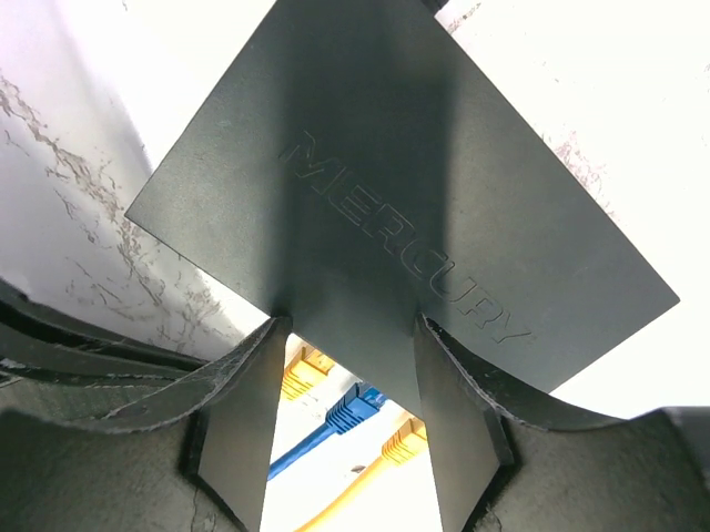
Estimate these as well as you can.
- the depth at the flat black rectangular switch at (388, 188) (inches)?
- approximately 5.1in
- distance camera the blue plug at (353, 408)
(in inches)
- approximately 7.0in
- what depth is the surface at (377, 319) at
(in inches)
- approximately 5.9in
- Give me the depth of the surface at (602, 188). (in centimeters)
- approximately 15.6cm
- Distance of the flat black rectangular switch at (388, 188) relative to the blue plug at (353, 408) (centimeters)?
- approximately 9.6cm
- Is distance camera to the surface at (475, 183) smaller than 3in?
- no
